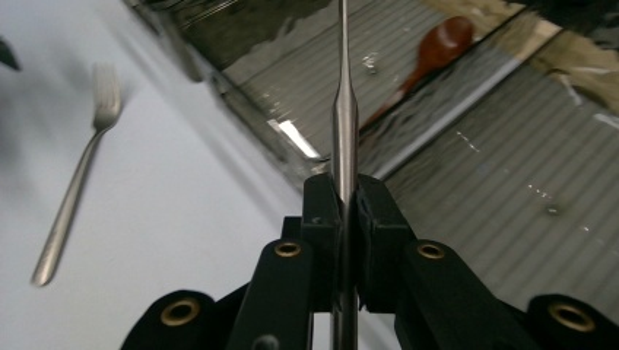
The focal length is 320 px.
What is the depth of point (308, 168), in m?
0.185
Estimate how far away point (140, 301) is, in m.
0.211
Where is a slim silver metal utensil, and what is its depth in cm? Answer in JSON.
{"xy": [345, 120], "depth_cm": 13.3}
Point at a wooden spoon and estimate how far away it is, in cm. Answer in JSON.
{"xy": [447, 40], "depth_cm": 28.1}
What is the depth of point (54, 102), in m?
0.303
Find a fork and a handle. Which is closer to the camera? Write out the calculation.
Fork: at (105, 82), depth: about 30.6 cm
Handle: at (54, 244), depth: about 23.4 cm
Depths: 23.4 < 30.6
Closer to the camera: handle
